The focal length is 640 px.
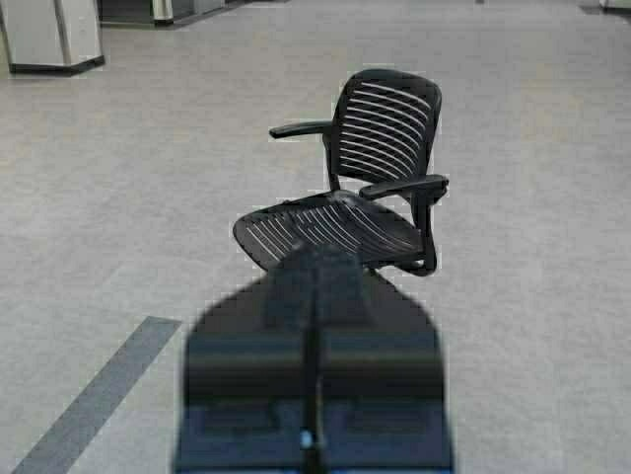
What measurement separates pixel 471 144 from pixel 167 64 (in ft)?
11.034

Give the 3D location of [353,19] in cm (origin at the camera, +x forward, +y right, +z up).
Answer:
(878.7, 21.5, 281.1)

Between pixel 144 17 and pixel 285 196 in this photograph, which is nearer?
pixel 285 196

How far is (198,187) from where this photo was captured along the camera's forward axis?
3267 millimetres

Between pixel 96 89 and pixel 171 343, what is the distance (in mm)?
3643

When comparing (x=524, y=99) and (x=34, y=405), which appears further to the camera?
(x=524, y=99)

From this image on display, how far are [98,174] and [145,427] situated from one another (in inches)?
79.17

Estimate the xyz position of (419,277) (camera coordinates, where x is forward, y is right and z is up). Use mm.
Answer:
(2432, 310, -209)

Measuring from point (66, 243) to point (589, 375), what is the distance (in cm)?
208.7

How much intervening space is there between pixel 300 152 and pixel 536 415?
2327 millimetres

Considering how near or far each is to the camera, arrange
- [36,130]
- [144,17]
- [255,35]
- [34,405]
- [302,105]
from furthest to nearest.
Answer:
[144,17]
[255,35]
[302,105]
[36,130]
[34,405]

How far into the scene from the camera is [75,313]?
222.8 cm

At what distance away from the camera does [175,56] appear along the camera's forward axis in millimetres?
6327

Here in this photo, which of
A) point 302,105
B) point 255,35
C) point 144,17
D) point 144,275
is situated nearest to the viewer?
point 144,275

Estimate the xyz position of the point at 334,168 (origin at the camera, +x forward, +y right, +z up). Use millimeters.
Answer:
(1801, -9, 154)

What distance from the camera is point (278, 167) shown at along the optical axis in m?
3.524

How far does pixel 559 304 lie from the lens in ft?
7.474

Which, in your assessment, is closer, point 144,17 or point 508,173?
point 508,173

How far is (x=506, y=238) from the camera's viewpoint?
2748 mm

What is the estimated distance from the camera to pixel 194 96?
4916mm

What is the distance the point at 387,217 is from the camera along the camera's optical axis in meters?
1.731

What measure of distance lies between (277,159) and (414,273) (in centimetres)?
220.5

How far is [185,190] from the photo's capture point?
126.79 inches
